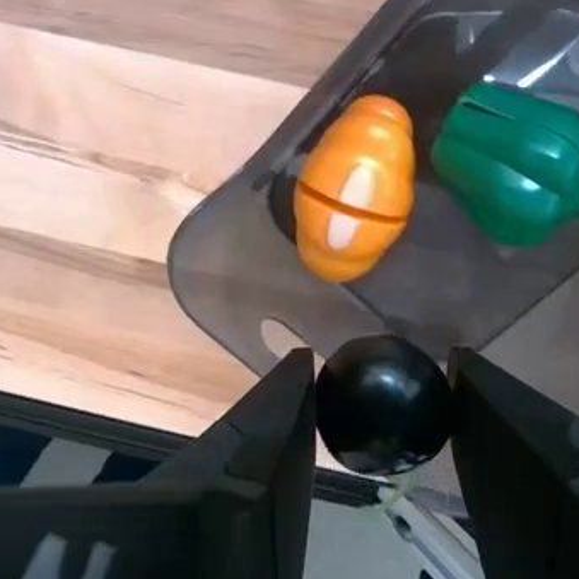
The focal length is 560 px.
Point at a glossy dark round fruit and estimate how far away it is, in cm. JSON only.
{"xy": [380, 398], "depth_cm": 9.0}
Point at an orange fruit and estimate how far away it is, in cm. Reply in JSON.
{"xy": [357, 181], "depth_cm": 19.2}
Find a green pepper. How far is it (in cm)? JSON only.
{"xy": [513, 159], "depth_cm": 17.6}
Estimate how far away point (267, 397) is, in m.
0.08
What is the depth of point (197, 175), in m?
0.24
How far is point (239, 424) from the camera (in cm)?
7.4
